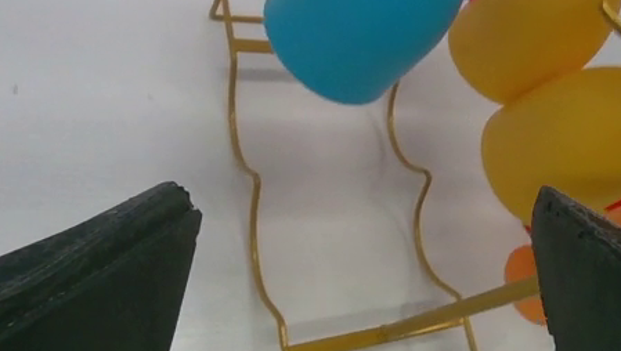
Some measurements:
1. Which one is closer up, pixel (114, 332) or pixel (605, 201)? Reply in plain English.
Pixel (114, 332), it seems.
2. farther from camera: pixel (569, 167) or pixel (8, 293)? Reply in plain English.
Pixel (569, 167) lies farther out.
3. I want to know how far pixel (454, 246) is from the camera. (Unit: cm) Reply in plain English.
I'd say 54 cm.
